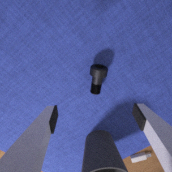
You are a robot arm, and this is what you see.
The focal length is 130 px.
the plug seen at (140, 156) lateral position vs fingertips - 11.4 cm to the right.
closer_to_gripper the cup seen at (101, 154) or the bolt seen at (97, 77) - The bolt.
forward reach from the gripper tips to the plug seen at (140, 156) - 8.2 cm.
